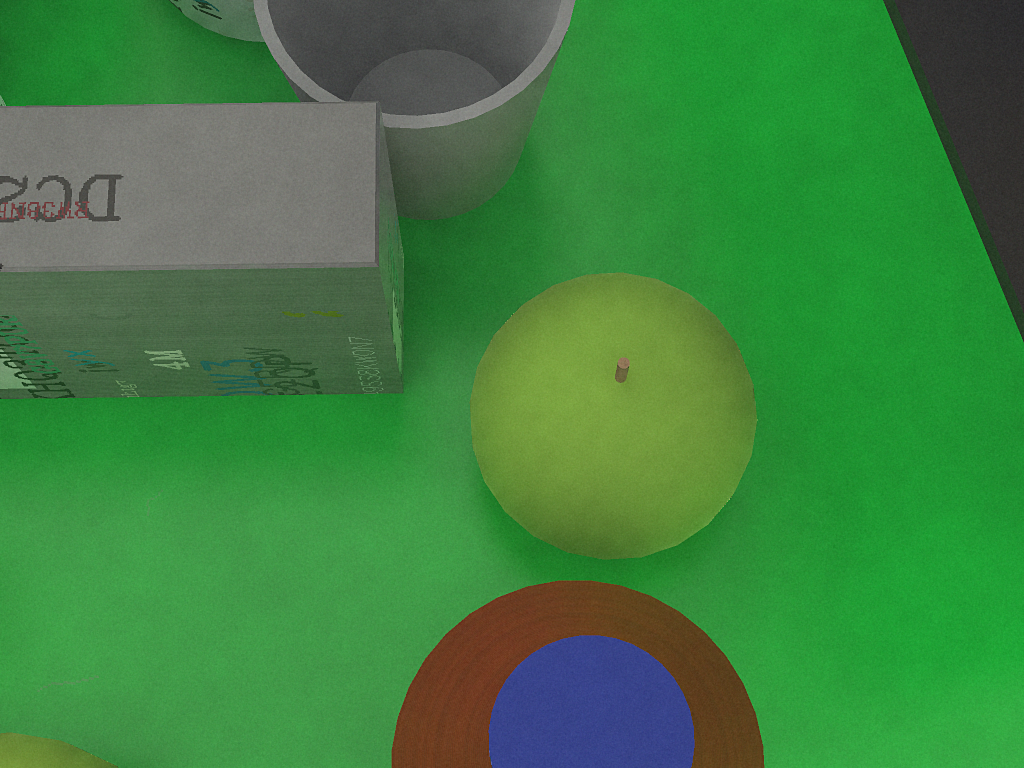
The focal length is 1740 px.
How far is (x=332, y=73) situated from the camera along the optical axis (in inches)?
17.21

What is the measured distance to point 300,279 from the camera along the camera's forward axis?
35.5cm

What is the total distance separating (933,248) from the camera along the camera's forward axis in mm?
447

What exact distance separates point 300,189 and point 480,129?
50 mm

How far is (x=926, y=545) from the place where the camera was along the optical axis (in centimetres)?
42.4

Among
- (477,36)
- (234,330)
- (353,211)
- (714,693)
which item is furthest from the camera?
(477,36)

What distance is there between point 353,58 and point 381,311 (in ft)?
0.324

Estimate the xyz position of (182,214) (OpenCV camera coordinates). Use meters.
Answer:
(-0.067, -0.034, 0.351)

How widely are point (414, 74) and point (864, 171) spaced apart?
120mm

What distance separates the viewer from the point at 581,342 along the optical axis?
0.376 metres

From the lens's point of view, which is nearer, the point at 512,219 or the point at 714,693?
the point at 714,693

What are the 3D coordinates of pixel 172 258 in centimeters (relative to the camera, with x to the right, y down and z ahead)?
(-6.8, -2.5, 34.8)

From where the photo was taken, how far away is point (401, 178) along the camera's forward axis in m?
0.411

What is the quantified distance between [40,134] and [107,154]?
0.015 meters

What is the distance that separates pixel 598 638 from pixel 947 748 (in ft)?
0.603

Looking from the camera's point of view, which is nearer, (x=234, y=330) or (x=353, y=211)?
(x=353, y=211)

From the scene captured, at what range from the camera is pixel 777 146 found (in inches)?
17.91

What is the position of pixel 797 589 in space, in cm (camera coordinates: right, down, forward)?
(6.9, 5.0, 42.1)

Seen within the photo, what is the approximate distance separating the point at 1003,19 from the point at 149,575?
26.2cm

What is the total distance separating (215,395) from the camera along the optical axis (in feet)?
1.421

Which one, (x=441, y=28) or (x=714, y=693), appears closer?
(x=714, y=693)

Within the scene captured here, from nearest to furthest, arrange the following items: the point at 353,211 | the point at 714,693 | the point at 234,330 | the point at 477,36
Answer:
the point at 714,693 < the point at 353,211 < the point at 234,330 < the point at 477,36

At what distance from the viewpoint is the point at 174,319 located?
37.8 centimetres
